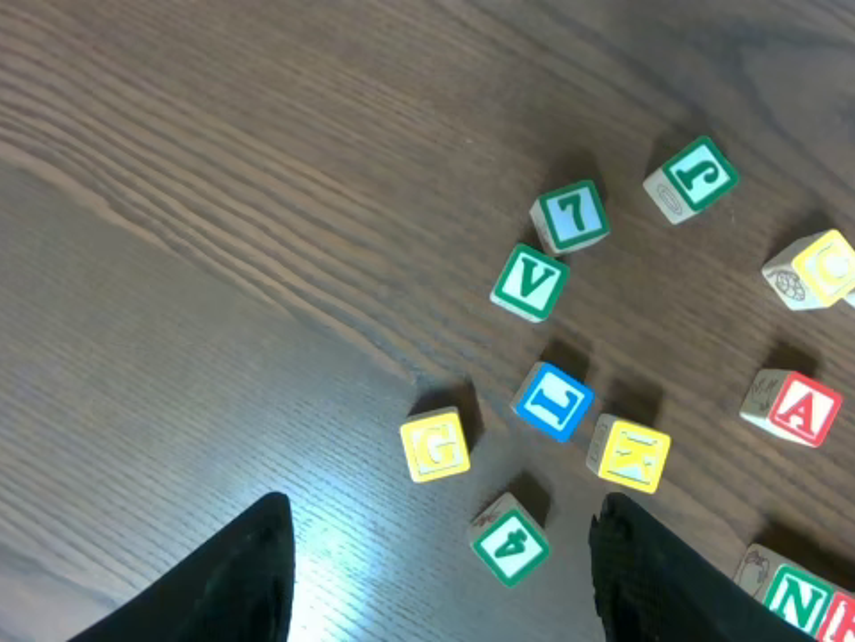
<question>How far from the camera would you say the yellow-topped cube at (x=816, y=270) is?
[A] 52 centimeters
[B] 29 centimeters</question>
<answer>B</answer>
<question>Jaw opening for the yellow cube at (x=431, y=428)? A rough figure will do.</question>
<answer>3 centimeters.</answer>
